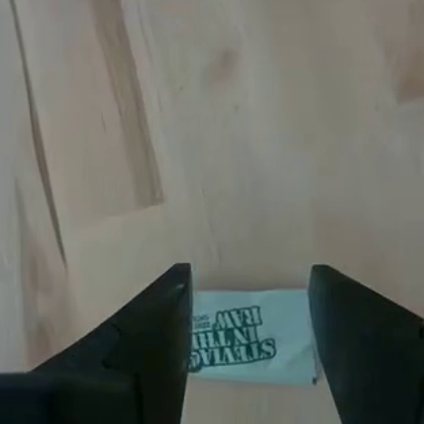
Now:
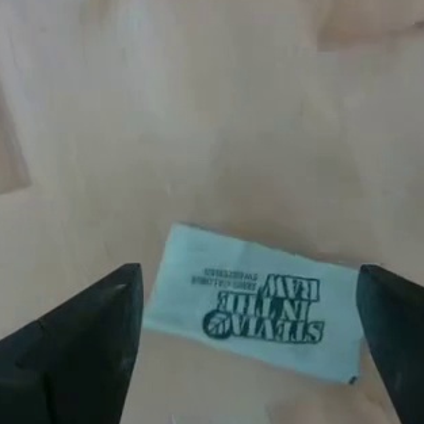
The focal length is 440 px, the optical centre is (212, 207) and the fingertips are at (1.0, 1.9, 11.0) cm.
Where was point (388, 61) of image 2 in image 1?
out of view
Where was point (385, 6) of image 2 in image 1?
out of view
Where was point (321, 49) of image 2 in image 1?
[400, 102]
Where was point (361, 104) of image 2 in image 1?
out of view
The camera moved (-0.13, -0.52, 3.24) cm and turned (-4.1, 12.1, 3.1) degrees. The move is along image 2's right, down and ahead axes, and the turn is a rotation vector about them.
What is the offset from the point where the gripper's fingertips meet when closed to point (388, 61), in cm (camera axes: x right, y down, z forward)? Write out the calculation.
In image 1: out of view, so can't triangulate
Depth by eye ≈ 12.3 cm
Right of the camera = (x - centre x) * depth / focal length = (388 - 212) * 12.3 / 440 = 4.9 cm
Down from the camera = (y - centre y) * depth / focal length = (61 - 207) * 12.3 / 440 = -4.1 cm
Offset = (right, down, depth) - fingertips = (4.9, -4.1, 12.3) - (1.0, 1.9, 11.0) = (3.9, -6.0, 1.3) cm
Is that point where the fingertips would close? no
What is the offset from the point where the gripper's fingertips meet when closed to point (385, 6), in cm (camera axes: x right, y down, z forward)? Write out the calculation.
In image 1: out of view, so can't triangulate
Depth by eye ≈ 12.3 cm
Right of the camera = (x - centre x) * depth / focal length = (385 - 212) * 12.3 / 440 = 4.8 cm
Down from the camera = (y - centre y) * depth / focal length = (6 - 207) * 12.3 / 440 = -5.6 cm
Offset = (right, down, depth) - fingertips = (4.8, -5.6, 12.3) - (1.0, 1.9, 11.0) = (3.8, -7.5, 1.3) cm
Is that point where the fingertips would close? no
